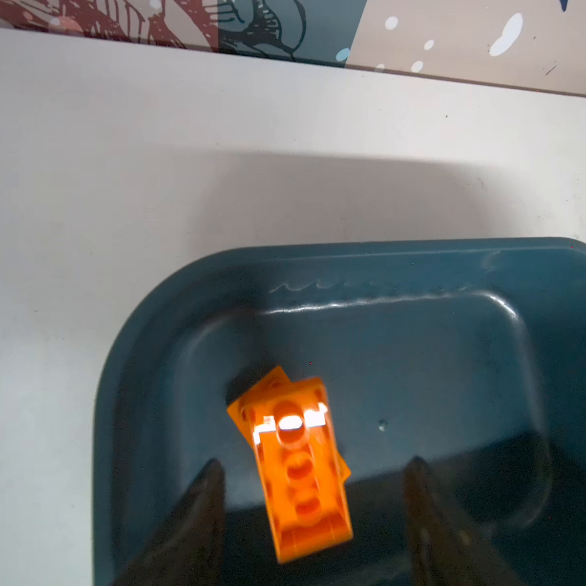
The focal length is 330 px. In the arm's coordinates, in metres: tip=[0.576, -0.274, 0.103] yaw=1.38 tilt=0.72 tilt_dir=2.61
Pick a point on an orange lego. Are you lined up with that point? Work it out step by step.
Orange lego: pixel (281, 416)
Where the gripper would land if lowered vertically: (276, 436)
Error right in the image ≈ 0.002 m
Error up in the image ≈ 0.007 m
Image right, in the arm's axes = (cos(yaw), sin(yaw)) = (cos(1.38), sin(1.38)) = (0.190, 0.982)
Image up, in the arm's axes = (-sin(yaw), cos(yaw)) = (-0.982, 0.190)
Move = error right × image right + error up × image up = 0.002 × (0.190, 0.982) + 0.007 × (-0.982, 0.190) = (-0.006, 0.003) m
Goal = tip + move = (0.576, -0.274) + (-0.006, 0.003) = (0.570, -0.271) m
Distance to move = √((-0.006)² + 0.003²) = 0.007 m
Lined up (within 0.02 m)? 0.007 < 0.02, so yes
